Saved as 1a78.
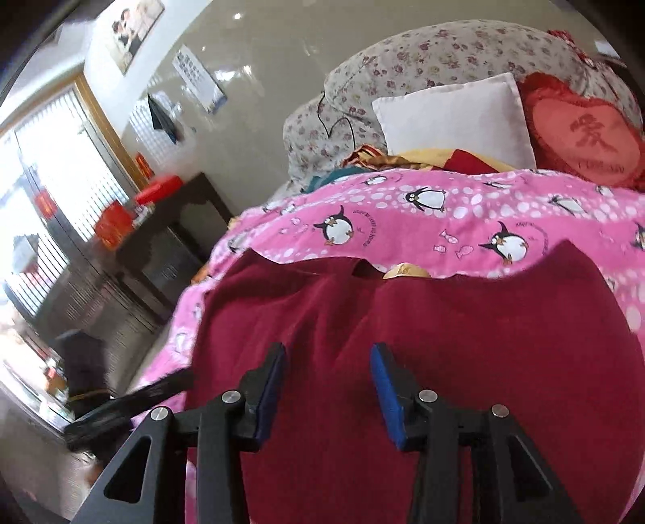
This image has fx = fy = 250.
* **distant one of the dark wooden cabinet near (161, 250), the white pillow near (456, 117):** dark wooden cabinet
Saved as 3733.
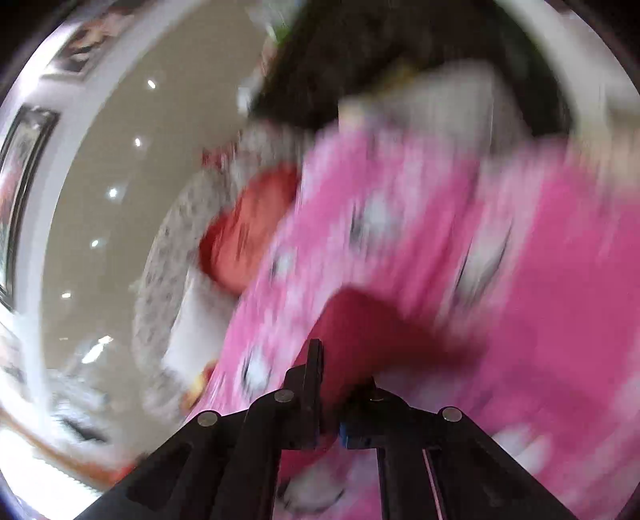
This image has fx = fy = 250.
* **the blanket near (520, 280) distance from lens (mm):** 98
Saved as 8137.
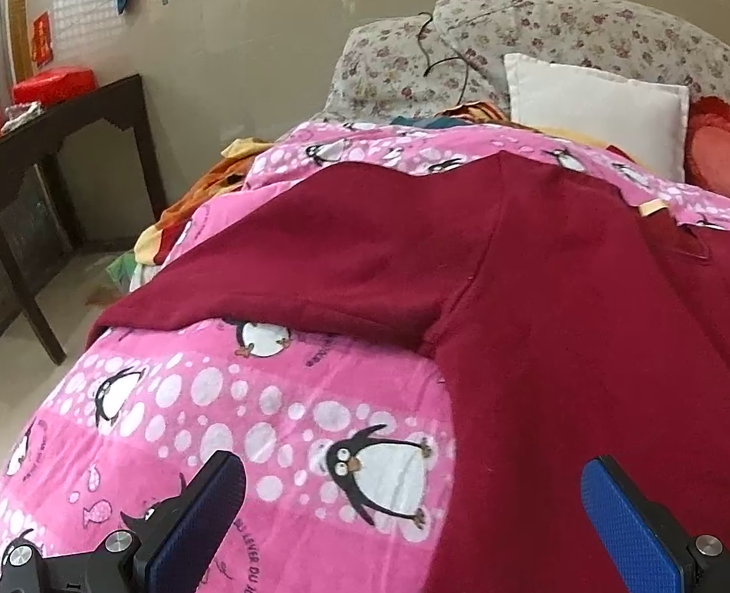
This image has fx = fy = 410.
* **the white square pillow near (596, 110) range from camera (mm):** 633
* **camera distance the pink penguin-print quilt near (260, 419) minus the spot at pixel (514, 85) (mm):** -522
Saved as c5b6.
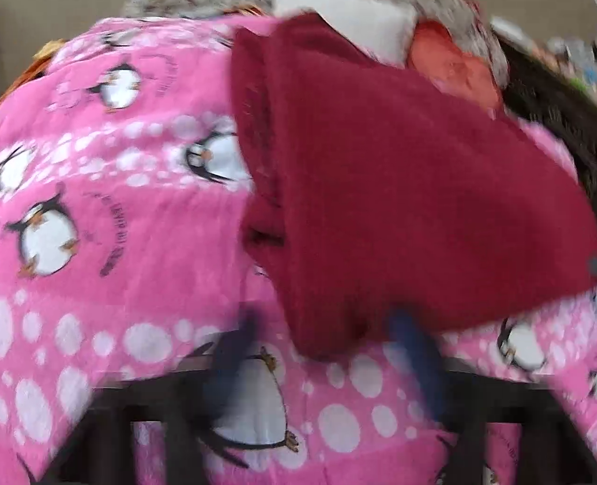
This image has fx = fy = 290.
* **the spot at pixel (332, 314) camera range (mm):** 116
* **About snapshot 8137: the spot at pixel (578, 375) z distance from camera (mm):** 190
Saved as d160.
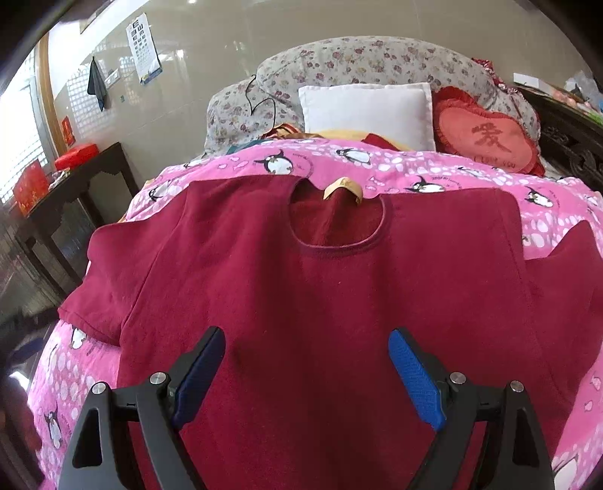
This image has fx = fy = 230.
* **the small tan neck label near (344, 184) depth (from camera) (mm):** 197
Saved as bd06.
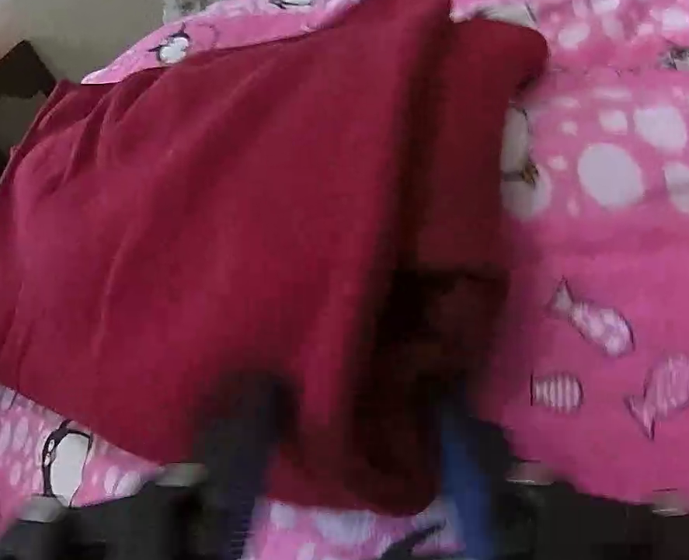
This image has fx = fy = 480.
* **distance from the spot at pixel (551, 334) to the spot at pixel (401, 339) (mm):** 37
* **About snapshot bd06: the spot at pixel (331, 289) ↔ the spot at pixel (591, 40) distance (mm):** 183
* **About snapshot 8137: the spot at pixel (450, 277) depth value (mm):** 237
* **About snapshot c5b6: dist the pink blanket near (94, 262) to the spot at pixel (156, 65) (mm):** 146
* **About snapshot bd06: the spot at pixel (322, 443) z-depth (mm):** 98
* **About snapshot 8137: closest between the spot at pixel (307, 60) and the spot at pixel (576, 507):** spot at pixel (576, 507)
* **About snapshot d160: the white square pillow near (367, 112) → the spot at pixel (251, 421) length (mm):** 673
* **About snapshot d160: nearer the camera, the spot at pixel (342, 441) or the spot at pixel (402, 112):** spot at pixel (342, 441)
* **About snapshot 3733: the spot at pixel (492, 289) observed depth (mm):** 114
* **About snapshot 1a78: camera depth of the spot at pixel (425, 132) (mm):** 466
